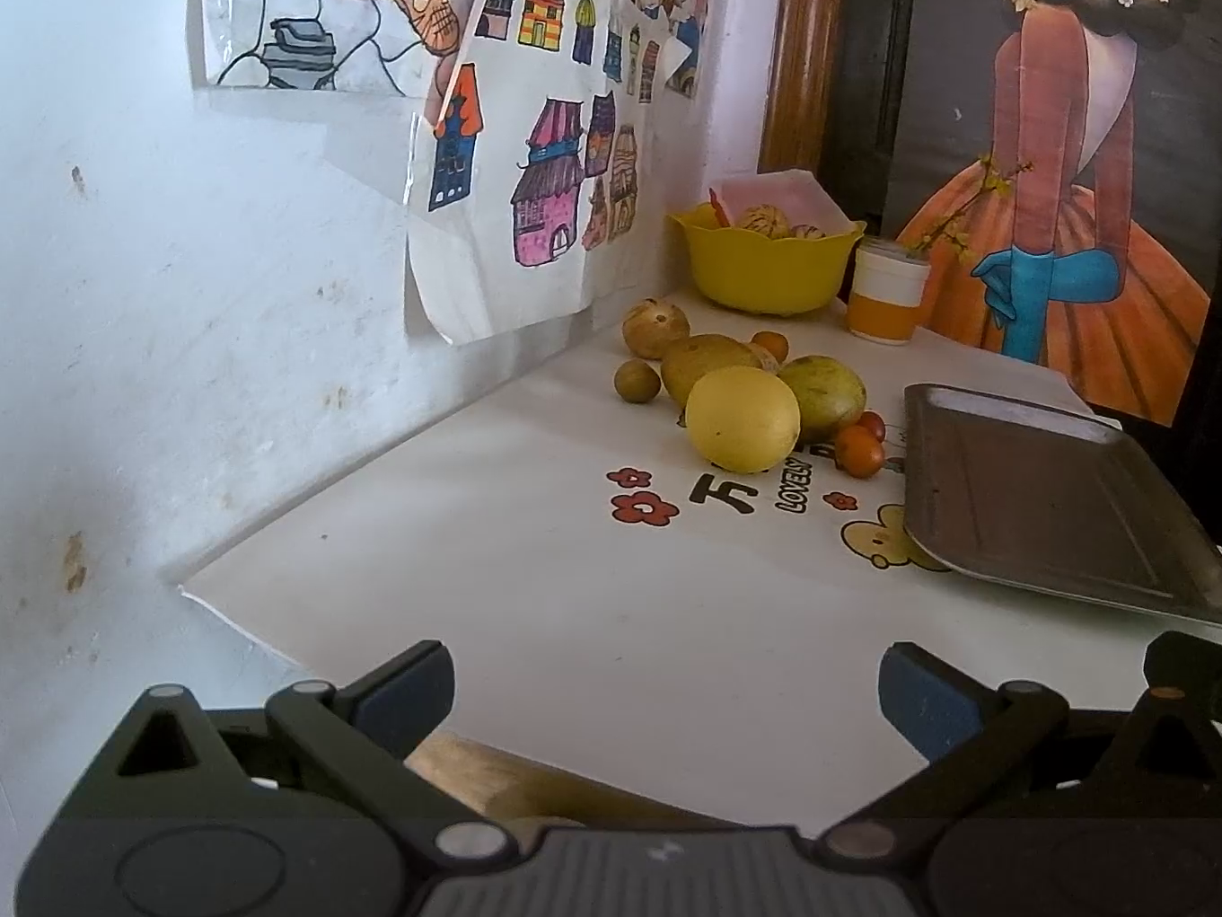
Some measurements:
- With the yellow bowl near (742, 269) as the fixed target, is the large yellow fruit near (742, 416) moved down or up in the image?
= up
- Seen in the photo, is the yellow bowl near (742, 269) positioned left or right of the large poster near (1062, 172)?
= left
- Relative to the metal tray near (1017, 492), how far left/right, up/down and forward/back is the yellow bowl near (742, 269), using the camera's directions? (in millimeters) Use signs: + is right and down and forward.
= (-142, -225, 274)
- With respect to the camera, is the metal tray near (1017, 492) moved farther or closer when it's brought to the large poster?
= farther
